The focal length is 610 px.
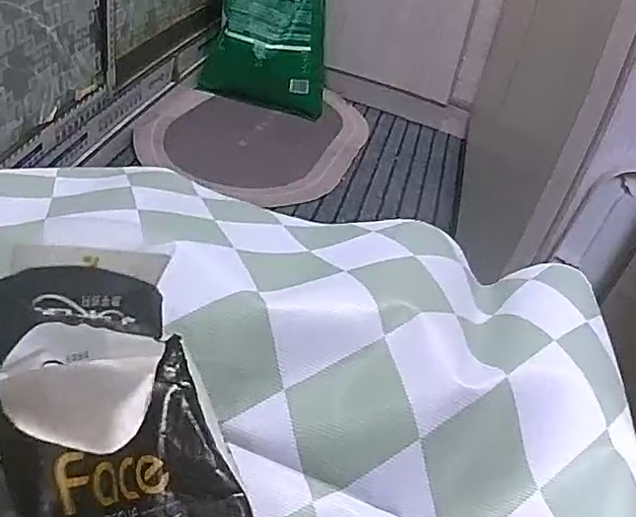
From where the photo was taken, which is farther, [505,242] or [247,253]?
[505,242]

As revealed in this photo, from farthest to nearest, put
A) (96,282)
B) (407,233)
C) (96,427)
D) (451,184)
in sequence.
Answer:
(451,184) > (407,233) > (96,282) > (96,427)

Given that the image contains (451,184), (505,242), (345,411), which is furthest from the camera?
(451,184)

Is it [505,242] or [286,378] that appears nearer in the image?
[286,378]

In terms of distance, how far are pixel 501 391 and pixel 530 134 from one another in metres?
0.490

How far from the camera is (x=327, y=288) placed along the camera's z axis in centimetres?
17.4

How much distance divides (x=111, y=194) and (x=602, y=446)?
0.180m

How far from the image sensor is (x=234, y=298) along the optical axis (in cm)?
16.0

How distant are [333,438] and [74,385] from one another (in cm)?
6.8

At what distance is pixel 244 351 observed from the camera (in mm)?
151

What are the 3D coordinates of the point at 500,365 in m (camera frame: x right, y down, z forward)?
(0.051, 0.027, 0.160)

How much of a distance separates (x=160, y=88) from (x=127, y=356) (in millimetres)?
1145

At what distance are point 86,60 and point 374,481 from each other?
0.916 metres

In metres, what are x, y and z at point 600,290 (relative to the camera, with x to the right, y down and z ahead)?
(0.231, 0.013, 0.456)

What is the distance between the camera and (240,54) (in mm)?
1213

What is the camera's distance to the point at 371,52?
1306mm

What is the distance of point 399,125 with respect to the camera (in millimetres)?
1337

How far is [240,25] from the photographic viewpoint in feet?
3.925

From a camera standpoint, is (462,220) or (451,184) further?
(451,184)

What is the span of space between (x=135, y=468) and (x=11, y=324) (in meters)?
0.038

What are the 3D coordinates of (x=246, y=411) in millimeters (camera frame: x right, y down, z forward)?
(-17, 37, 144)

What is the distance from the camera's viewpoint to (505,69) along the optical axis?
0.908m

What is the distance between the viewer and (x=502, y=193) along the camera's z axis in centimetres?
65.9
